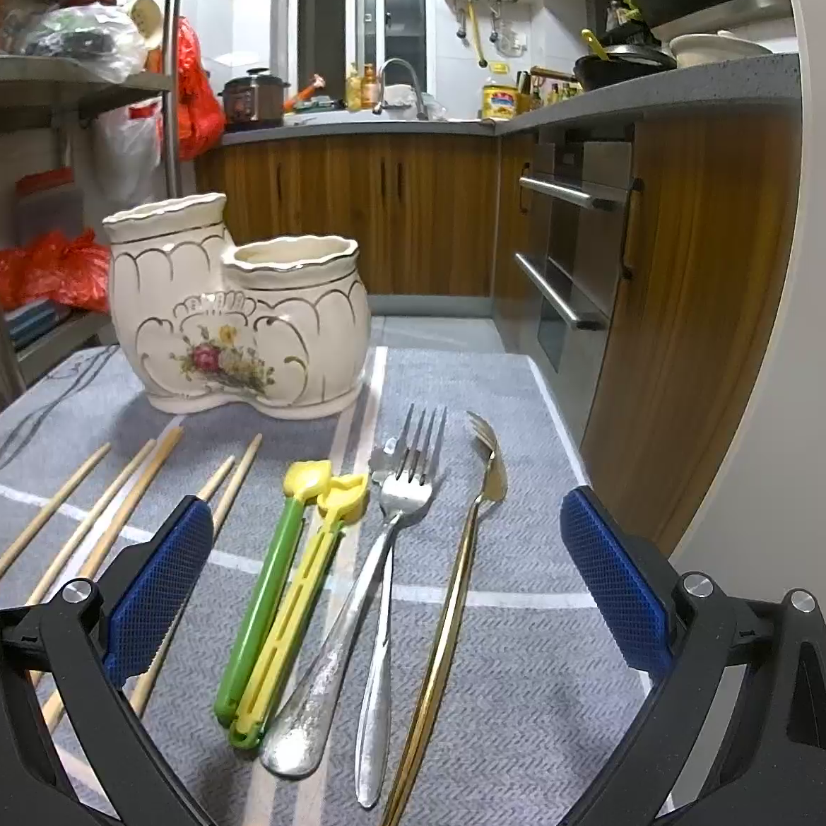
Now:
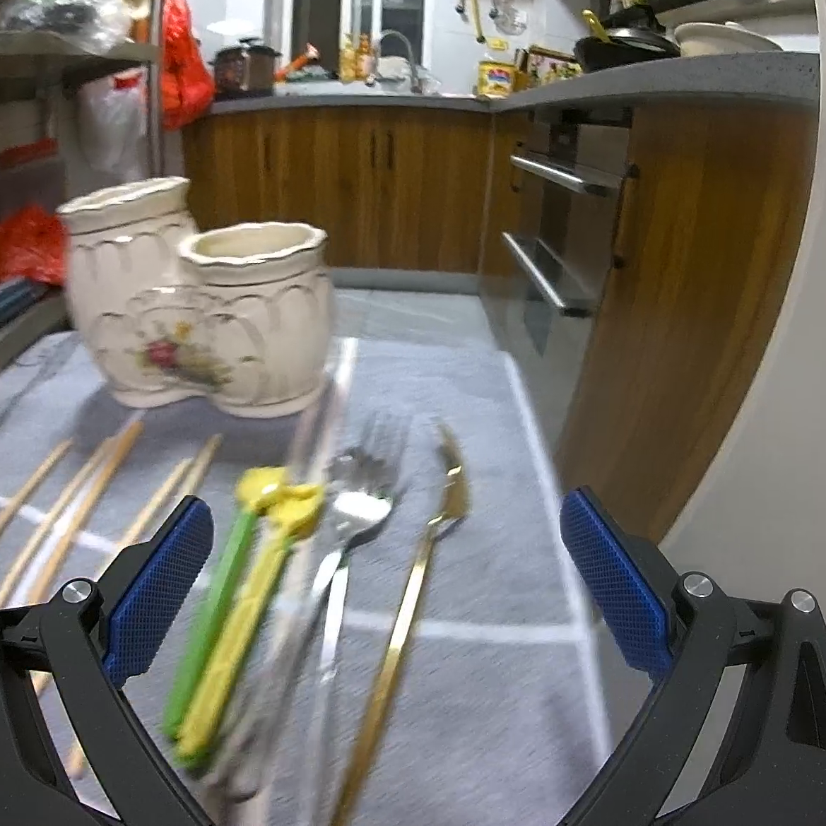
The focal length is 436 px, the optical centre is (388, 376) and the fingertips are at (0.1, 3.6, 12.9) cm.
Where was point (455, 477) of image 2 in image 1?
[491, 463]
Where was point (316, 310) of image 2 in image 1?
[354, 315]
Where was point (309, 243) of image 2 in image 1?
[347, 250]
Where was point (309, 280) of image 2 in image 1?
[347, 285]
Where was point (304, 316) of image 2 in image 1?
[344, 320]
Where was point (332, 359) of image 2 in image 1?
[366, 365]
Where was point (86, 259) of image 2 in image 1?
[129, 267]
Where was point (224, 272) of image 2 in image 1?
[268, 276]
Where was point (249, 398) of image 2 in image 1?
[290, 400]
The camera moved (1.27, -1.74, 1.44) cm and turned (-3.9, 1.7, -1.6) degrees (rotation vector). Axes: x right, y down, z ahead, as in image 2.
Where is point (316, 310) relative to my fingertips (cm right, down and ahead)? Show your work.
In image 1: (354, 315)
Lens distortion: small
Without the rotation = (354, 315) rotated by (3.9, -1.7, 1.6) degrees = (343, 283)
Parallax in x = 343 - 316 = 27 px
Pixels from centre = 343 - 388 = -45 px
Depth = (focal length * move right - pixels from centre * move ahead) / parallax = (436 * 1.27 - (-45) * 1.44) / 27 = (553.72 - (-64.8)) / 27 = 618.52 / 27 = 22.9 cm
Right of the camera = (x - centre x) * depth / focal length = (316 - 388) * 22.9 / 436 = -3.8 cm
Down from the camera = (y - centre y) * depth / focal length = (310 - 376) * 22.9 / 436 = -3.5 cm
Offset = (right, down, depth) - fingertips = (-3.8, -3.5, 22.9) - (0.1, 3.6, 12.9) = (-3.9, -7.1, 10.0) cm
Between the fingers? no
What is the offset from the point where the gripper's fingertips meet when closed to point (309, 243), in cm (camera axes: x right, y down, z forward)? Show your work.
In image 1: (347, 250)
Lens distortion: small
Without the rotation = (347, 250) rotated by (3.9, -1.7, 1.6) degrees = (337, 215)
Parallax in x = 337 - 309 = 28 px
Pixels from centre = 337 - 388 = -51 px
Depth = (focal length * move right - pixels from centre * move ahead) / parallax = (436 * 1.27 - (-51) * 1.44) / 28 = (553.72 - (-73.44)) / 28 = 627.16 / 28 = 22.4 cm
Right of the camera ~ -4.2 cm
Down from the camera ~ -7.1 cm
Offset = (right, down, depth) - fingertips = (-4.2, -7.1, 22.4) - (0.1, 3.6, 12.9) = (-4.3, -10.7, 9.5) cm
Between the fingers? no
